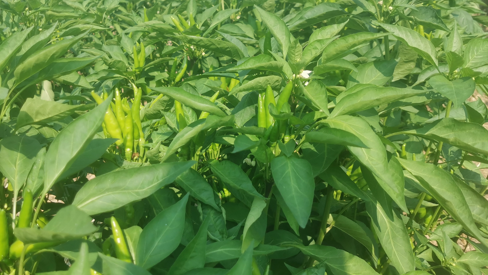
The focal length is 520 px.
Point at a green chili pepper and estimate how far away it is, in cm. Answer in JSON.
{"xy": [138, 120], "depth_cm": 64.2}
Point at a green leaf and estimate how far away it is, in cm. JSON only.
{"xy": [126, 186], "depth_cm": 45.9}
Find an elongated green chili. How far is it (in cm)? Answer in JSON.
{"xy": [120, 241], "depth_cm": 44.9}
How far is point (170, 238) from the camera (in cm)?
45.8
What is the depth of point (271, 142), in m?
0.541
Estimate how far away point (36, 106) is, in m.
0.532
